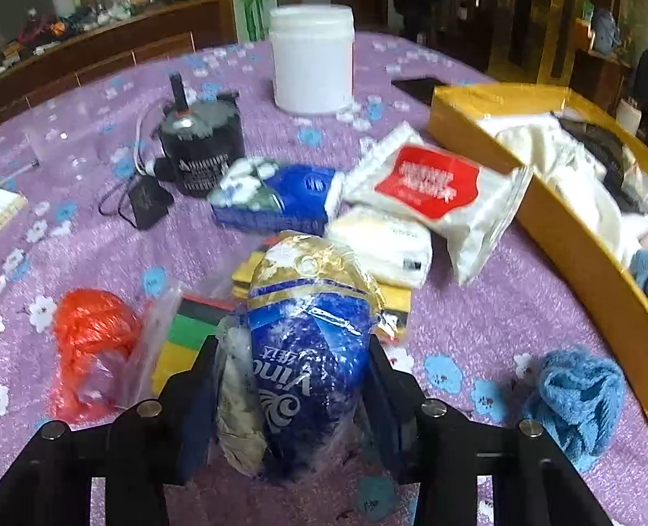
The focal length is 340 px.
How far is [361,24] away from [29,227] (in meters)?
5.084

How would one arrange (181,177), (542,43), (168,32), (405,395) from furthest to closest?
(542,43)
(168,32)
(181,177)
(405,395)

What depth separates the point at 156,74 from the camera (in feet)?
1.400

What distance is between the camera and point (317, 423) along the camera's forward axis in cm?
9.2

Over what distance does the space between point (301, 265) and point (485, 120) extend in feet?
0.913

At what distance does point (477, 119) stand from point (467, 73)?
0.231 m

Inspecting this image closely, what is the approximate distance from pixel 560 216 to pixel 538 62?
2043 millimetres

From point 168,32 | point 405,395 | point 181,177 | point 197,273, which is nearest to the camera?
point 405,395

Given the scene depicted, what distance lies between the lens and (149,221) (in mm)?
201

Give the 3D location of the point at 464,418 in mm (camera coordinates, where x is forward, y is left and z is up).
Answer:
(74, -36, -39)

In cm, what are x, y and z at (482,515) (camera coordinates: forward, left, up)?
(10.0, -6.8, -10.3)

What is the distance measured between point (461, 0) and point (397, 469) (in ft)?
13.388

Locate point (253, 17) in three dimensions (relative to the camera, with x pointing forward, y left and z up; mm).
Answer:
(1025, 242, 925)

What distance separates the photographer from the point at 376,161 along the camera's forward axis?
224mm

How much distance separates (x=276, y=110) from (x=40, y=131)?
0.365 m

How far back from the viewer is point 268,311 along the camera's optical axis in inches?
4.16

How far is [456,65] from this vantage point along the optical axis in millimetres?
461

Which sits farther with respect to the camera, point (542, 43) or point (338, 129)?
point (542, 43)

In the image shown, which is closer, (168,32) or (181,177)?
(181,177)

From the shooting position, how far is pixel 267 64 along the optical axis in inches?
17.52

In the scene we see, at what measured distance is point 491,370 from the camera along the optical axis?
14.6 centimetres

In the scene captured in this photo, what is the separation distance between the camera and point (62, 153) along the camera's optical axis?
0.946 ft

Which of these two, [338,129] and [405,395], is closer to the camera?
[405,395]
